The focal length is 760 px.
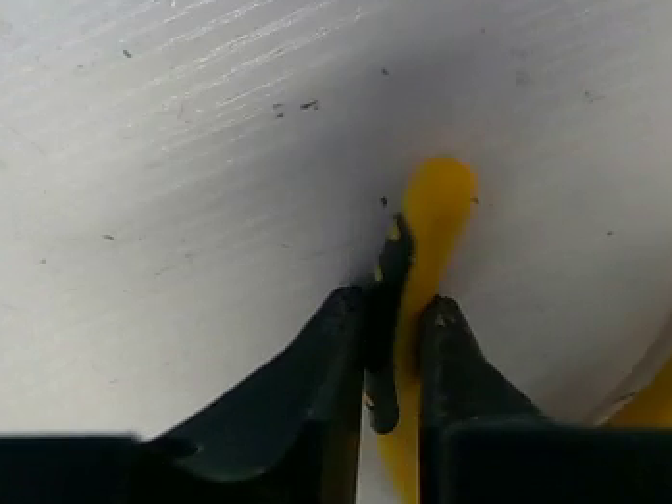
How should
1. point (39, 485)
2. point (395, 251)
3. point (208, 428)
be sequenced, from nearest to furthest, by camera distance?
point (39, 485)
point (208, 428)
point (395, 251)

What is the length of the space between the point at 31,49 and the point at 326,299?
0.07 m

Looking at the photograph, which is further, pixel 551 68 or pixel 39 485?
pixel 551 68

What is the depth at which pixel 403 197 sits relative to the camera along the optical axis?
5.44 inches

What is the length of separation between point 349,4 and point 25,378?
0.10 metres

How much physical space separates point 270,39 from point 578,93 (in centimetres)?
5.3

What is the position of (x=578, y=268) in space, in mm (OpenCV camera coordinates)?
(48, 3, 146)

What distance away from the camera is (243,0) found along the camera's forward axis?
120 mm

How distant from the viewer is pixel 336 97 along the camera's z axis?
0.13 metres

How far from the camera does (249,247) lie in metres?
0.14

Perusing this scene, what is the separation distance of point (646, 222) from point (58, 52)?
109mm

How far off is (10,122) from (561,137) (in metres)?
0.09

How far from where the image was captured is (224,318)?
0.499ft

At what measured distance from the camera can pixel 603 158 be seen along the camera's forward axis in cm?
13.4

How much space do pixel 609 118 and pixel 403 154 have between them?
0.123 ft

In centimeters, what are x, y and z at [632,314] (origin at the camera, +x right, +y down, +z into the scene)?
(6.2, 1.3, 15.2)

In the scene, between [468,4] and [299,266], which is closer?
[468,4]

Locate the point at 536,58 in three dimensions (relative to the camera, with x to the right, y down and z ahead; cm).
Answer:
(3.4, -3.3, 12.5)

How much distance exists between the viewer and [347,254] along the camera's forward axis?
14.4 centimetres

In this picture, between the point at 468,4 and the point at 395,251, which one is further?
the point at 395,251

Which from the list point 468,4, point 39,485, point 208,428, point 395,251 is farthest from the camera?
point 395,251

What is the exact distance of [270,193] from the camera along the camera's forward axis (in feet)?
0.45

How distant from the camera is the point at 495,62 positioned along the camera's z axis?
0.12 meters
